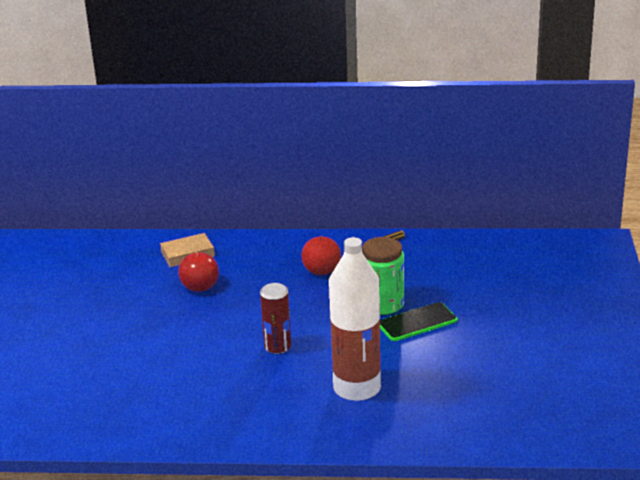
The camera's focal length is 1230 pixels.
Query: How far does the can at (275, 318) lie from the point of view of this shot? Tell me briefly.
Result: Estimated at 2.33 metres.
Query: depth of the jar at (387, 270)
Tell me briefly.
Result: Roughly 2.42 metres from the viewpoint.
Query: From where this photo was taken, how far away is the phone at (417, 321)? Tell me briefly.
Result: About 2.44 metres.
Query: What's the range from the camera to pixel (213, 180)? Tell me briefly.
Result: Somewhere near 2.92 metres.
